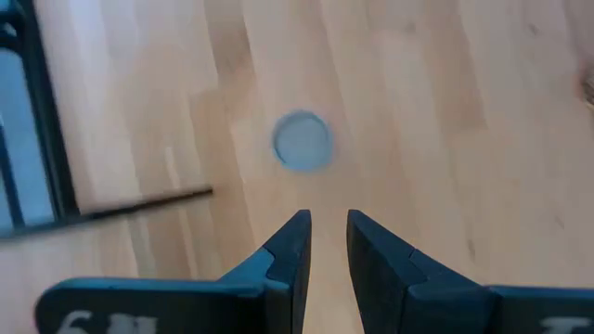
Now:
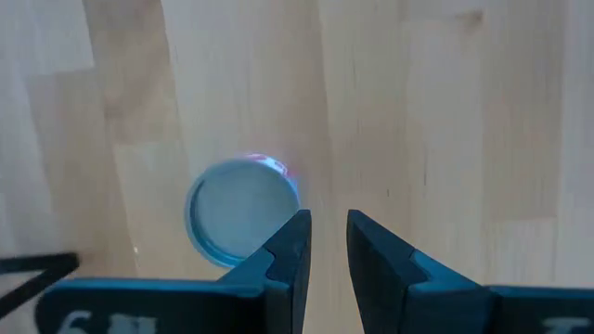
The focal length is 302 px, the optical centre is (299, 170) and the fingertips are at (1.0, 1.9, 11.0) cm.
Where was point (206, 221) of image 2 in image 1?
[283, 150]
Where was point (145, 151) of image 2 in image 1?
[246, 122]
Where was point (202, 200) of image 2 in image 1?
[280, 139]
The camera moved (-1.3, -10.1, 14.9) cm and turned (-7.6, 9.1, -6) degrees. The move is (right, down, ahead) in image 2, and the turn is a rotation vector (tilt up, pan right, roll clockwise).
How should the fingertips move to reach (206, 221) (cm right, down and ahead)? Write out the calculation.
Match in image 1: (283, 150)
Lens distortion: small
With the camera's turn undone = (283, 150) rotated by (7.6, -9.1, 6) degrees = (238, 104)
Disparity in y = 104 - 221 = -117 px
Pixels from centre = 104 - 170 = -66 px
Depth = (focal length * move down - pixels from centre * move ahead) / disparity = (302 * (-10.1) - (-66) * 14.9) / (-117) = (-3050.2 - (-983.4)) / (-117) = -2066.8 / (-117) = 17.7 cm
Right of the camera = (x - centre x) * depth / focal length = (206 - 299) * 17.7 / 302 = -5.5 cm
Down from the camera = (y - centre y) * depth / focal length = (221 - 170) * 17.7 / 302 = 3.0 cm
From the fingertips = (right, down, depth) - fingertips = (-5.5, 3.0, 17.7) - (1.0, 1.9, 11.0) = (-6.5, 1.1, 6.7) cm
Between the fingers? no
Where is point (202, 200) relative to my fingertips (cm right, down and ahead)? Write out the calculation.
Match in image 1: (280, 139)
Lens distortion: small
With the camera's turn undone = (280, 139) rotated by (7.6, -9.1, 6) degrees = (236, 92)
Disparity in y = 92 - 200 = -108 px
Pixels from centre = 92 - 170 = -78 px
Depth = (focal length * move down - pixels from centre * move ahead) / disparity = (302 * (-10.1) - (-78) * 14.9) / (-108) = (-3050.2 - (-1162.2)) / (-108) = -1888 / (-108) = 17.5 cm
Right of the camera = (x - centre x) * depth / focal length = (202 - 299) * 17.5 / 302 = -5.6 cm
Down from the camera = (y - centre y) * depth / focal length = (200 - 170) * 17.5 / 302 = 1.7 cm
From the fingertips = (right, down, depth) - fingertips = (-5.6, 1.7, 17.5) - (1.0, 1.9, 11.0) = (-6.6, -0.2, 6.5) cm
Between the fingers? no
